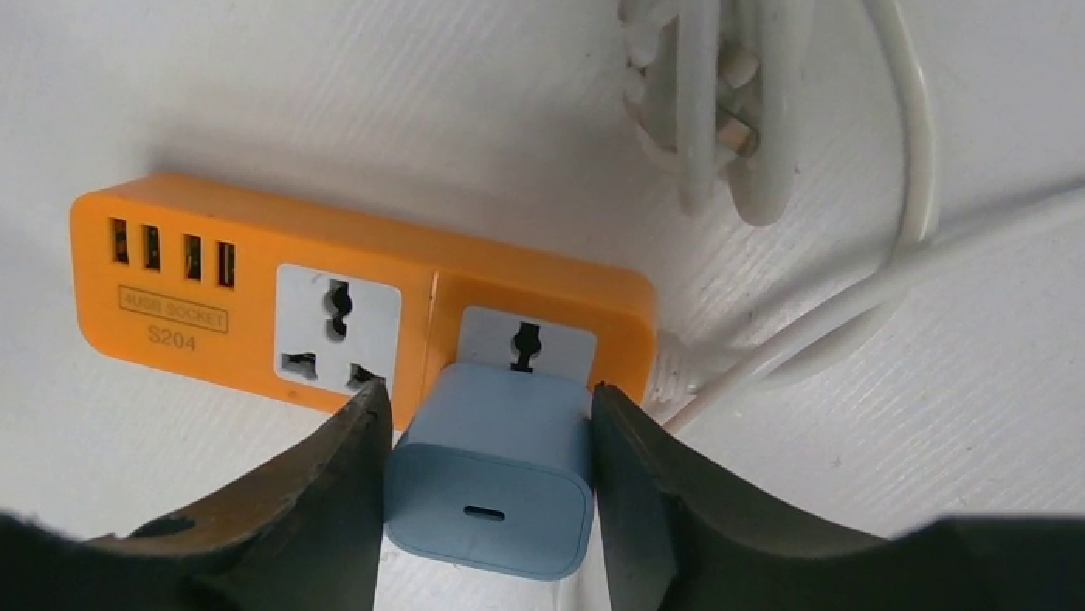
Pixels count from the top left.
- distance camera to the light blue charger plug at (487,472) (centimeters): 12.9
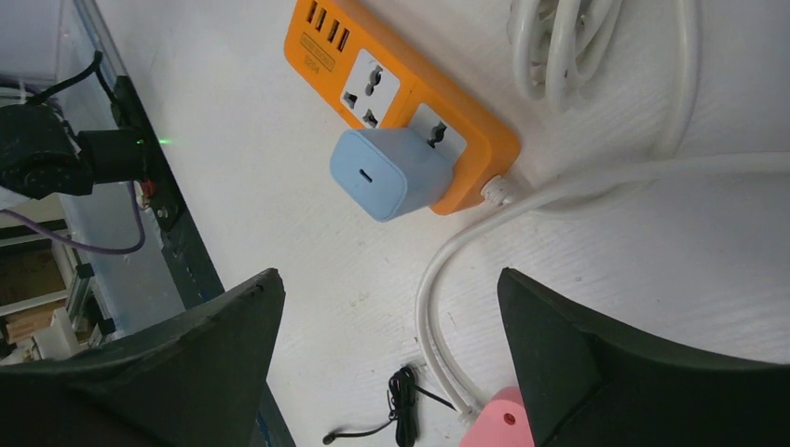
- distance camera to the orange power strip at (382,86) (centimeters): 21.2
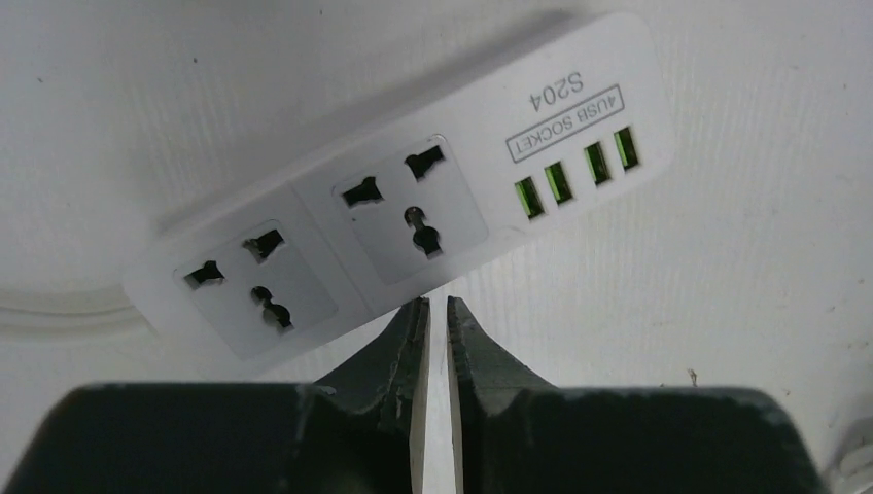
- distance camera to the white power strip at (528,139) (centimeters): 12.1
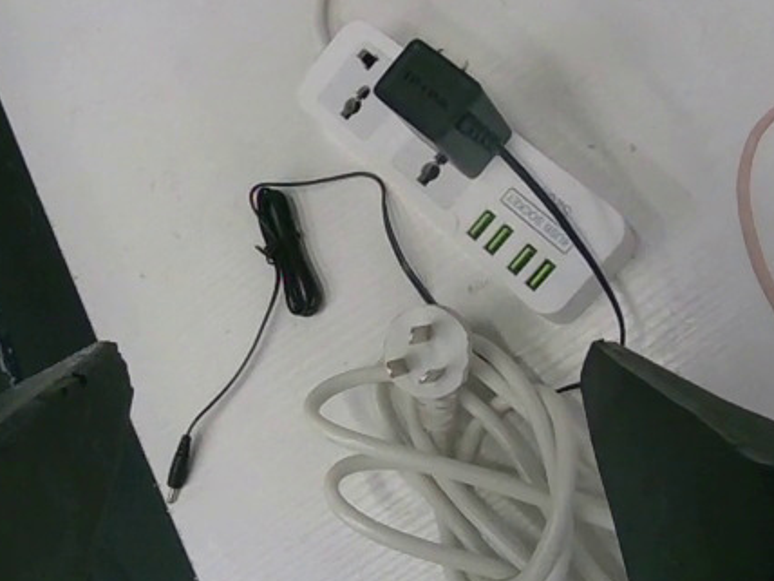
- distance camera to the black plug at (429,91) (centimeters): 27.3
